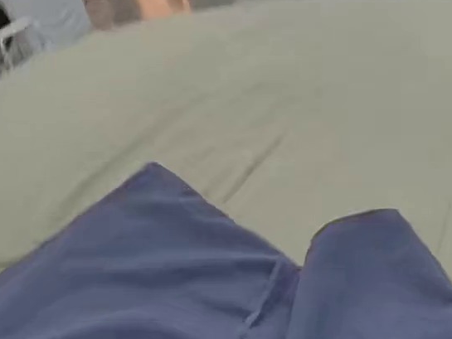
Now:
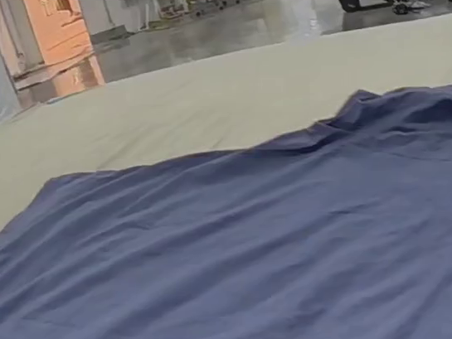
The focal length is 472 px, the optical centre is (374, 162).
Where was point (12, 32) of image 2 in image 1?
out of view
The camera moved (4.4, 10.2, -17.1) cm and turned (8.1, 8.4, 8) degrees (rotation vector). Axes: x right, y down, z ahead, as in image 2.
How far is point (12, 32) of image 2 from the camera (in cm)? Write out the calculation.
In image 1: out of view, so can't triangulate
Depth by eye ≈ 633.8 cm
